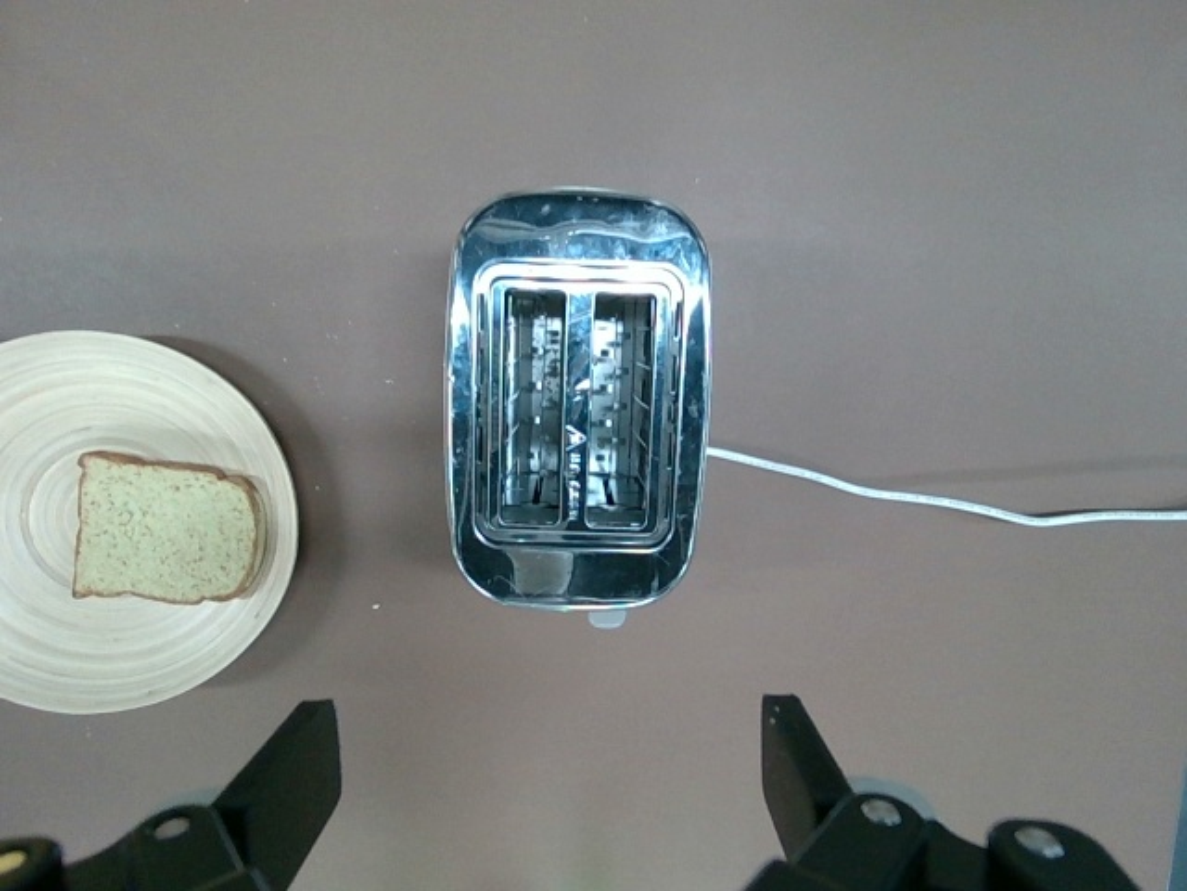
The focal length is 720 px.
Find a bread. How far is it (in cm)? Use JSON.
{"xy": [164, 529], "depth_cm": 57.7}
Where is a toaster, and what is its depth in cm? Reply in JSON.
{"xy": [577, 427], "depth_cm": 42.2}
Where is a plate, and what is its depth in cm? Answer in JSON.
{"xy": [112, 392], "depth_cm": 56.3}
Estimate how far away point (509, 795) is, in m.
0.649
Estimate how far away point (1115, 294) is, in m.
0.596
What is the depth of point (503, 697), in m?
0.633
